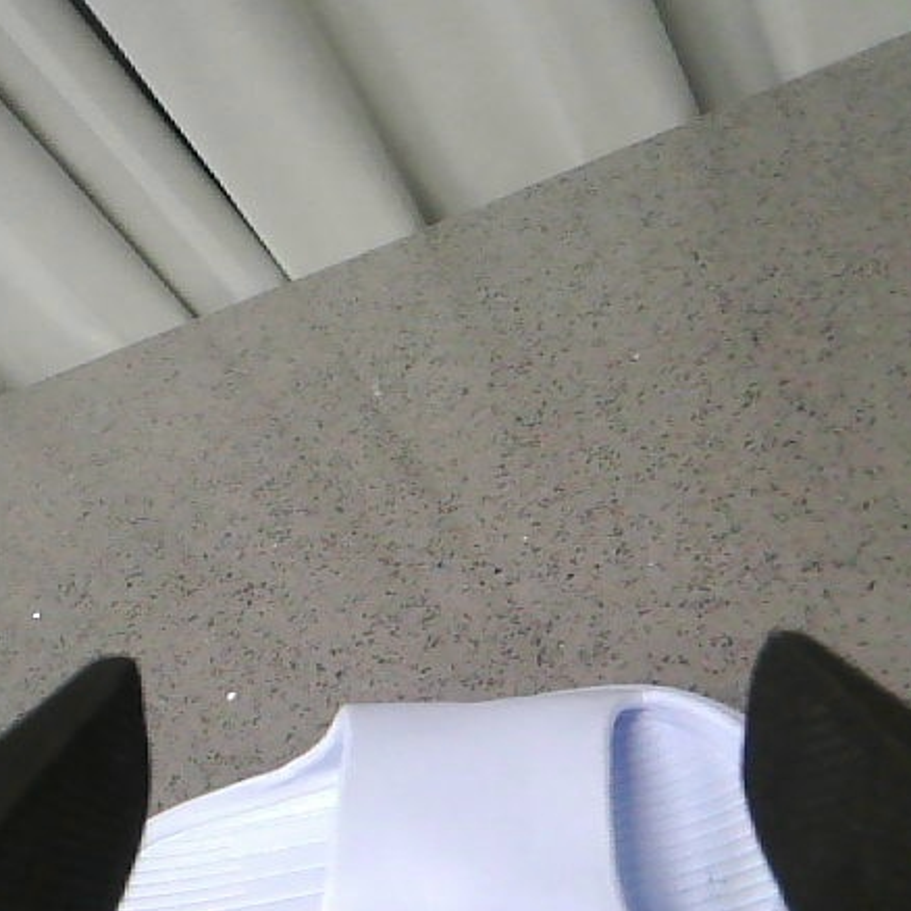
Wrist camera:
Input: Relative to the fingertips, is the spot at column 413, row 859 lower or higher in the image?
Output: lower
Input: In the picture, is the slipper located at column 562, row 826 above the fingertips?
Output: no
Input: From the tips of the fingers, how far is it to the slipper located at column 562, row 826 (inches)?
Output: 6.5 inches
